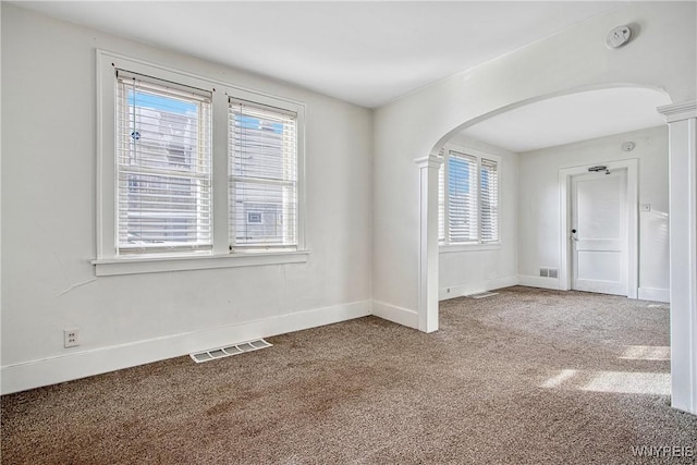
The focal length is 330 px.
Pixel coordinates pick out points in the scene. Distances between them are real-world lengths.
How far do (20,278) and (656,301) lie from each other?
7360 mm

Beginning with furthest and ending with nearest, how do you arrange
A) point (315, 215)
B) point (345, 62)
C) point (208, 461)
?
1. point (315, 215)
2. point (345, 62)
3. point (208, 461)

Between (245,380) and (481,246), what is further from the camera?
(481,246)

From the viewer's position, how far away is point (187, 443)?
1.73 meters

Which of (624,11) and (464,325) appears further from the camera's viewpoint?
(464,325)

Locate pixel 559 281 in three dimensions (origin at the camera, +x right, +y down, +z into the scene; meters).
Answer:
(3.81, 0.88, 6.03)

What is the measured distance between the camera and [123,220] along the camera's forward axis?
2.66 metres

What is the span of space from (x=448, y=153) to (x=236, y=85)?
338 centimetres

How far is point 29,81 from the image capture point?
233 cm

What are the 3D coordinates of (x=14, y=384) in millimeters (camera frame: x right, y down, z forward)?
(-2260, 1032, 2262)

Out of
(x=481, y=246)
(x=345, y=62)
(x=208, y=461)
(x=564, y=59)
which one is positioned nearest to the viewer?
(x=208, y=461)

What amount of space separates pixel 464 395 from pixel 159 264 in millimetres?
2556

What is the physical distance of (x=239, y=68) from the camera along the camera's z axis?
319 centimetres

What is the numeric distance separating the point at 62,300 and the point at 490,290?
19.1 ft

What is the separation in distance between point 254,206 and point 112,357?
67.0 inches

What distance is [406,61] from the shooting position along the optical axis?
3.03 meters

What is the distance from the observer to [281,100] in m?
3.49

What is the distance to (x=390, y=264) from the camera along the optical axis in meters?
4.02

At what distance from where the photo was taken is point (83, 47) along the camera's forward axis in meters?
2.52

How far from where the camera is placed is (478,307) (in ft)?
15.3

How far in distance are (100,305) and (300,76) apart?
2674mm

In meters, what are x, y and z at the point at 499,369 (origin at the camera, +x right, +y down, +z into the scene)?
(1.19, 1.08, 2.63)

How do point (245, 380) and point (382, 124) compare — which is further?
point (382, 124)
